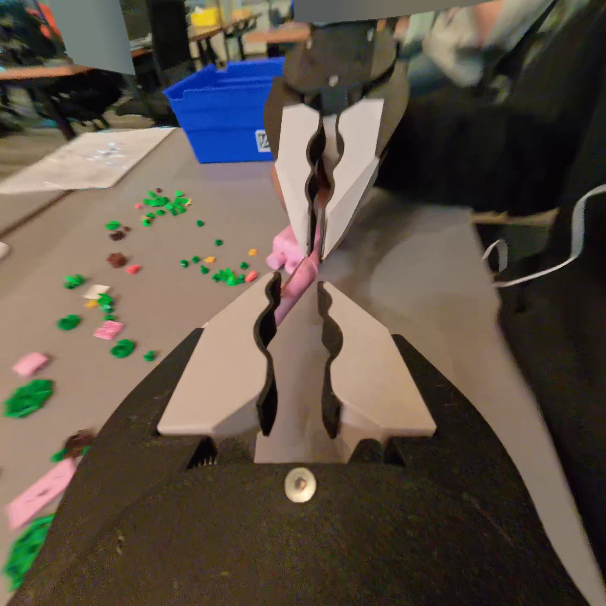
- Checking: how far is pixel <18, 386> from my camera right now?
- About 20.4 cm.
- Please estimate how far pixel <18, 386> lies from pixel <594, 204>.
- About 43.2 cm.
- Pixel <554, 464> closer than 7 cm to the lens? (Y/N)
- N
